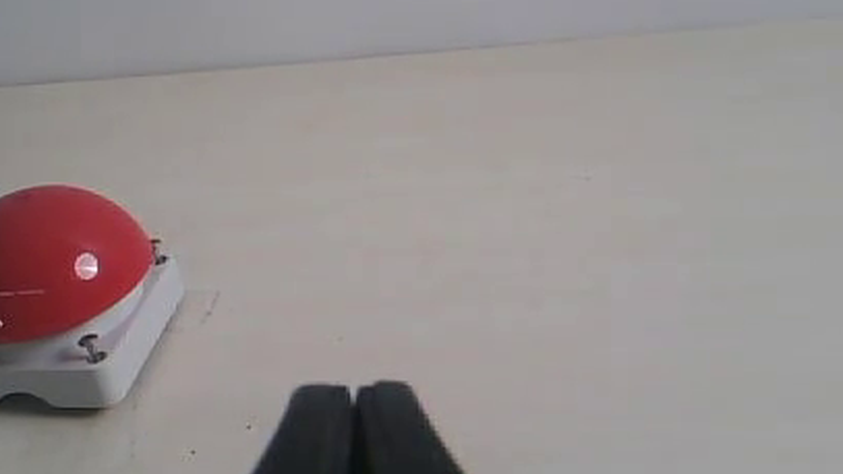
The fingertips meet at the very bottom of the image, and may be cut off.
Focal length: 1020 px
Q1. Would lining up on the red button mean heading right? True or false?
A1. false

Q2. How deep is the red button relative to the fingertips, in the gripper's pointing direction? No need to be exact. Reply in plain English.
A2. The red button lies ahead of the gripper tips, along the gripper axis, by 0.28 metres.

